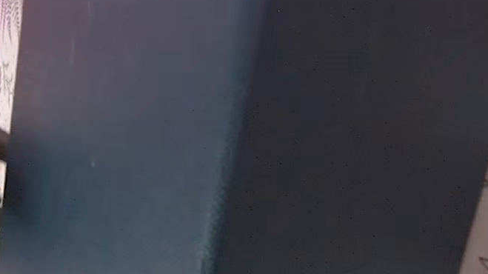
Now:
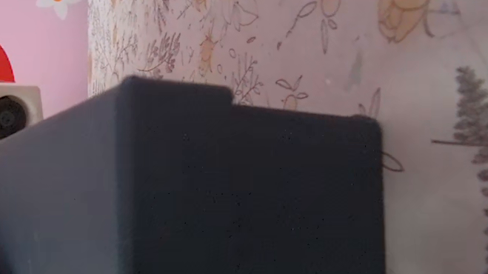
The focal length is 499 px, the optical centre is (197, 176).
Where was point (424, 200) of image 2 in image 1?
out of view
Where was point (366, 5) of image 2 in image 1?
out of view
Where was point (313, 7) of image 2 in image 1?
out of view
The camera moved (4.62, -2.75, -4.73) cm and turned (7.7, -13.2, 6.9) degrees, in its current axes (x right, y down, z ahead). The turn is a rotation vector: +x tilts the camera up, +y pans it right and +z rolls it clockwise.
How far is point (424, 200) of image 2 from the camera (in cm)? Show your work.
In image 1: out of view, so can't triangulate
Depth: about 11.9 cm
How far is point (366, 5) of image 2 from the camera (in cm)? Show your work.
In image 1: out of view, so can't triangulate
Depth: about 13.9 cm
